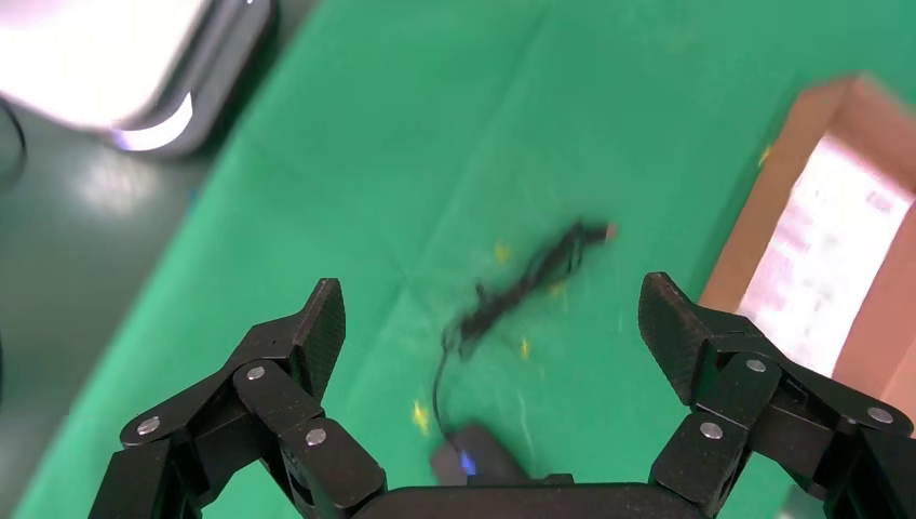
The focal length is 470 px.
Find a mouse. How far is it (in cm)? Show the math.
Position in the image: (472, 462)
Endpoints: (433, 455), (510, 453)
Size in the image = sqrt((510 - 433)^2 + (455 - 453)^2) = 77 px
Real size ≈ 6.3 cm
Distance = focal length * real size / size in the image = 470 * 6.3 / 77 = 38.5 cm
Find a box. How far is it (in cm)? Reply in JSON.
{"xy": [816, 267], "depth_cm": 45.8}
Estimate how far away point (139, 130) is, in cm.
31.7
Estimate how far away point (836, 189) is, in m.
0.46
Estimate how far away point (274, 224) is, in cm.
34.3
